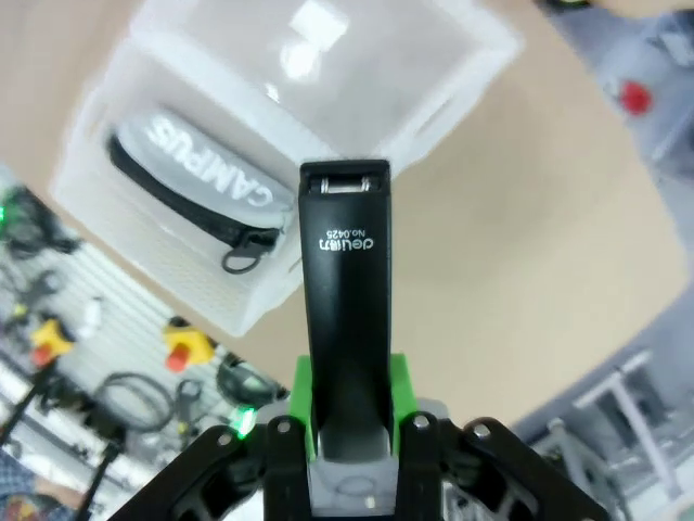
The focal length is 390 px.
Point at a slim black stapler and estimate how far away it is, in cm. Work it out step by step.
Location: (345, 294)
Endpoints: (306, 312), (391, 310)
Span in pixels = sqrt((391 - 306)**2 + (312 - 310)**2) = 85 px
Real span ~ 2.6 cm
Distance from the camera = focal length * real span / span in pixels = 390 * 2.6 / 85 = 11.9 cm
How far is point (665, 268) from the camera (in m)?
0.458
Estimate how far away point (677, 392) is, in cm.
184.4
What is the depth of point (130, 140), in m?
0.325
